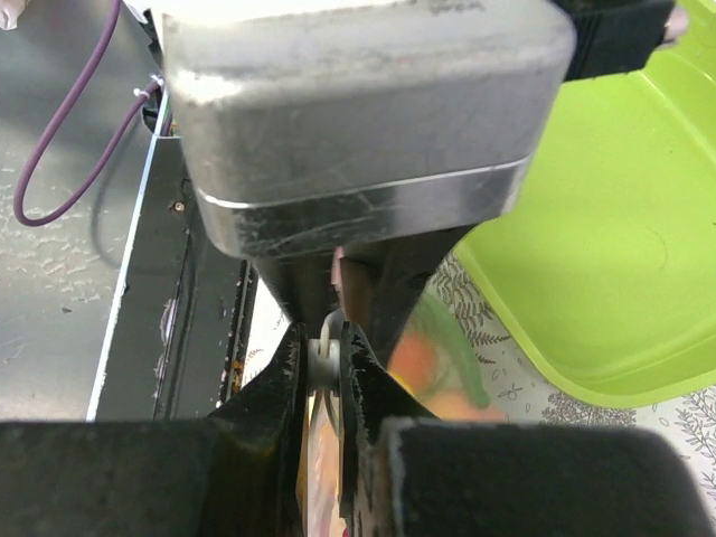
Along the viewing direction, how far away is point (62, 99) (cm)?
Approximately 54.9 centimetres
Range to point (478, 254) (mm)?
Approximately 443 millimetres
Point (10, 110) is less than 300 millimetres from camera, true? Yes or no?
No
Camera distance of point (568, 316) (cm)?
Approximately 41.9 centimetres
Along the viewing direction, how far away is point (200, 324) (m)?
Approximately 0.450 metres
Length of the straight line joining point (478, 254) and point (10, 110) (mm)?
Approximately 565 millimetres
